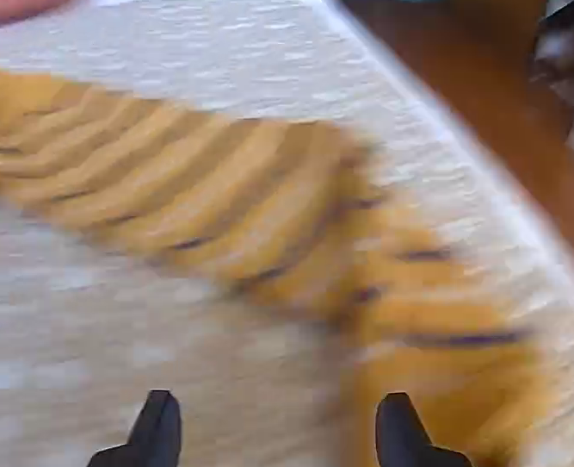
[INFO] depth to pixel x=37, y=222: 287 mm
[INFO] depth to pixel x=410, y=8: 2974 mm
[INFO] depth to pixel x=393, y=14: 2837 mm
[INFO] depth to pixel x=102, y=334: 223 mm
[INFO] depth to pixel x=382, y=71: 542 mm
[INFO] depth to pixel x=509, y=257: 294 mm
